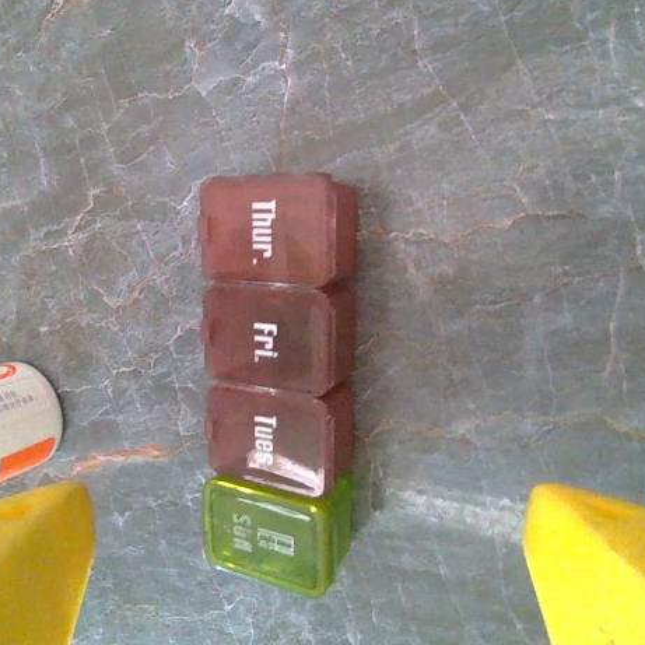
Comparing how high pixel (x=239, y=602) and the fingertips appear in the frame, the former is lower.
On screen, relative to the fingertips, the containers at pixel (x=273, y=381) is higher.
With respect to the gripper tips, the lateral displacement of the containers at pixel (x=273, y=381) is 0.4 inches left.
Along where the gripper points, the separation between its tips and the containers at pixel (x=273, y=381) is 2.2 inches.
